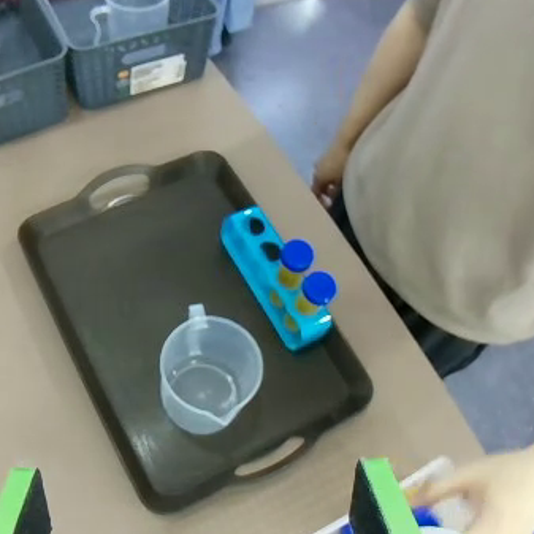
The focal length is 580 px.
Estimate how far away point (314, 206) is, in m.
0.748
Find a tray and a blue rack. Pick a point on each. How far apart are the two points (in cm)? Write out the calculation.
Tray: at (121, 255), depth ≈ 69.5 cm
Blue rack: at (251, 240), depth ≈ 64.9 cm
Difference in the image plane ≈ 15.4 cm
Depth difference = 69.5 − 64.9 = 4.6 cm
Total distance = √(difference in the image plane² + depth difference²) = √(15.4² + 4.6²) = 16.1 cm
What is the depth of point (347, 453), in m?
0.616
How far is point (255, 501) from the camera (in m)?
0.589
